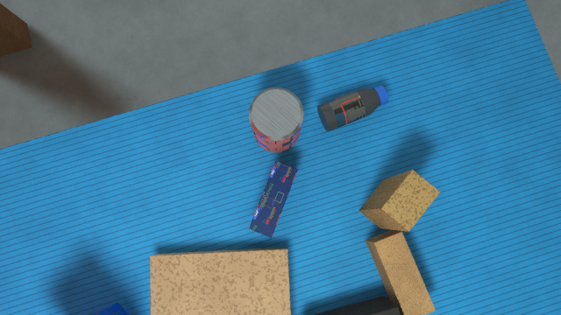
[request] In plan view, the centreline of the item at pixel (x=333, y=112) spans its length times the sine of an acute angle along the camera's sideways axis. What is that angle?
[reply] 68°
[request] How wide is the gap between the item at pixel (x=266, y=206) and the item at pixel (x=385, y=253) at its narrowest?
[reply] 5.3 inches
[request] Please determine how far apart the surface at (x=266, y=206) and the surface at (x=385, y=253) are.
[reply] 7.0 inches
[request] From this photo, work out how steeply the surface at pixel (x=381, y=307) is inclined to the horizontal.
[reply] 89°
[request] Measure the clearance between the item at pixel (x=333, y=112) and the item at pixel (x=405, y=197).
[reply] 4.0 inches
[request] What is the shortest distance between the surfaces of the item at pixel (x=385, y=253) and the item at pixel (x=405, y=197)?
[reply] 0.3 inches
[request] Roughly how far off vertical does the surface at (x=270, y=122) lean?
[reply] 90°
